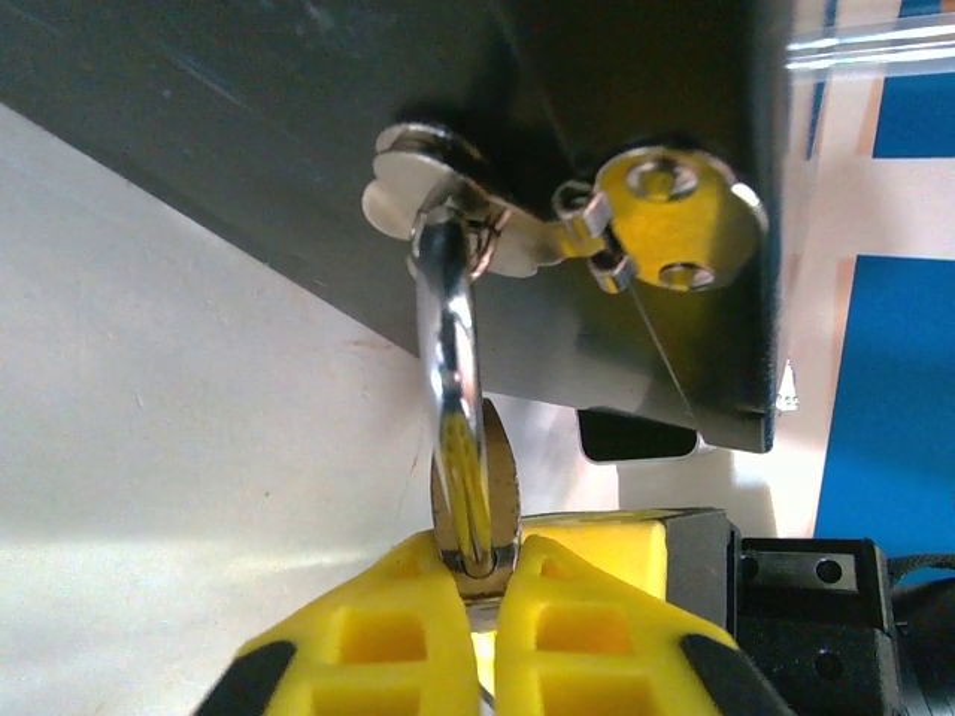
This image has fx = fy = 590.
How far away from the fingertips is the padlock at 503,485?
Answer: 1.7 centimetres
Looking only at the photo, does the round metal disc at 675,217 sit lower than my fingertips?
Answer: no
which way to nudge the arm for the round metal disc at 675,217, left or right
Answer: right
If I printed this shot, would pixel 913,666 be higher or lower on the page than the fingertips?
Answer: lower
